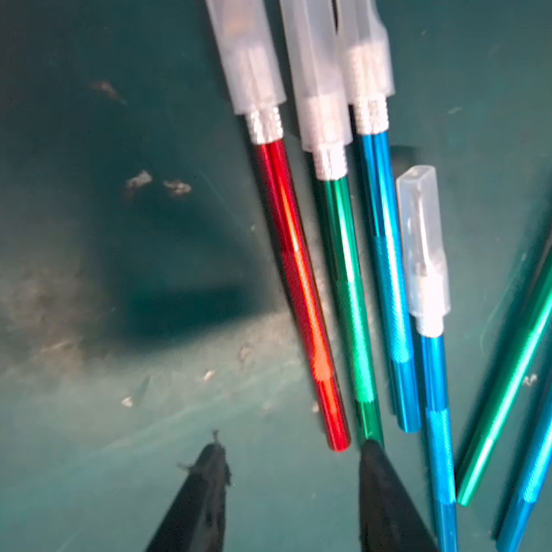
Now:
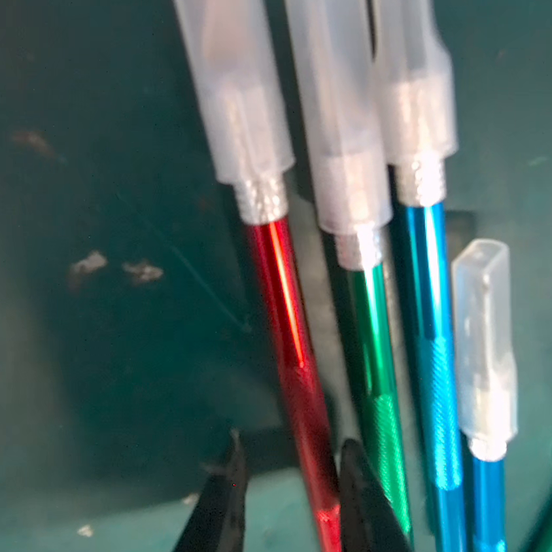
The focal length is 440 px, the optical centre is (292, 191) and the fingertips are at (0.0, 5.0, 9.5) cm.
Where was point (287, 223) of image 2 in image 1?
[282, 143]
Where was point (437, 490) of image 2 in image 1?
[395, 365]
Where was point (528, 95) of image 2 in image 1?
[445, 62]
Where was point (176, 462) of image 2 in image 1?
[200, 337]
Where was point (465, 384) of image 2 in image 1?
[411, 274]
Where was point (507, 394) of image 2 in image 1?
[440, 277]
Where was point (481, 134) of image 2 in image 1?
[417, 91]
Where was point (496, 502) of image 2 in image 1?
[438, 374]
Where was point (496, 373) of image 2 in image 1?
[431, 261]
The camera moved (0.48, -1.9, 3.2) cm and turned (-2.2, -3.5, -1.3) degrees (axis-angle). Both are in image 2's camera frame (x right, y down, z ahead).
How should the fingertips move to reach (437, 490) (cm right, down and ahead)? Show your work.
In image 1: (395, 365)
Lens distortion: small
With the camera's turn undone = (395, 365) rotated by (2.2, 3.5, 1.3) degrees = (418, 351)
Parallax in y = 351 − 490 = -139 px
Pixels from centre = 351 − 191 = 160 px
Depth = (focal length × move down − pixels from centre × move ahead) / parallax = (440 × (-1.9) − 160 × 3.2) / (-139) = (-836 − 512) / (-139) = -1348 / (-139) = 9.7 cm
Right of the camera ≈ 3.2 cm
Down from the camera ≈ 6.2 cm
Offset = (right, down, depth) − fingertips = (3.2, 6.2, 9.7) − (0.0, 5.0, 9.5) = (3.2, 1.2, 0.2) cm
Between the fingers? maybe
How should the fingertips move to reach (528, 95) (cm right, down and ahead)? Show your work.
In image 1: (445, 62)
Lens distortion: small, but non-square pixels can throw off triangulation
Estimated depth ≈ 8.1 cm
Right of the camera = (x − centre x) × depth / focal length = (528 − 292) × 8.1 / 440 = 4.3 cm
Down from the camera = (y − centre y) × depth / focal length = (95 − 191) × 8.1 / 440 = -1.8 cm
Offset = (right, down, depth) − fingertips = (4.3, -1.8, 8.1) − (0.0, 5.0, 9.5) = (4.3, -6.8, -1.4) cm
Between the fingers? no
